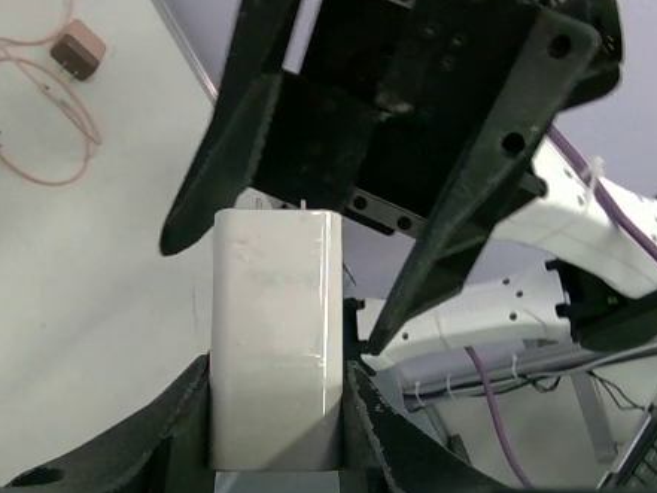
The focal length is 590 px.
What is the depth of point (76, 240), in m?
0.533
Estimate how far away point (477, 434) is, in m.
1.033
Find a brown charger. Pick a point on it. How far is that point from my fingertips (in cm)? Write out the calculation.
Where the fingertips would meet: at (283, 371), depth ~ 14.9 cm
Brown charger: at (78, 51), depth ~ 56.6 cm
Ahead = object depth - fingertip depth = 56.6 - 14.9 = 41.7 cm
Right of the fingertips ~ -21.7 cm
Down from the fingertips ~ -26.3 cm
Straight-line distance = sqrt(ahead**2 + right**2 + down**2) = sqrt(41.7**2 + (-21.7)**2 + (-26.3)**2) = 53.9 cm
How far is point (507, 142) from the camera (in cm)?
19.0
